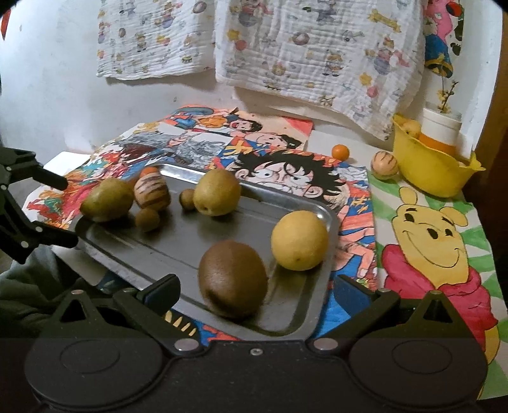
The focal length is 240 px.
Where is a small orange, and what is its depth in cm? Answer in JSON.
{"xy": [340, 152], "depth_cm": 41.8}
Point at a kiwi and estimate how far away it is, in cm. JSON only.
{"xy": [233, 280], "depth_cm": 17.1}
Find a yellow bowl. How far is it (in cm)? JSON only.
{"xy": [435, 172], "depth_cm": 32.0}
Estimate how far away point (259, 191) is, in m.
0.321
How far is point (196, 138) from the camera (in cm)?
46.3
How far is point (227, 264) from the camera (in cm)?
17.9
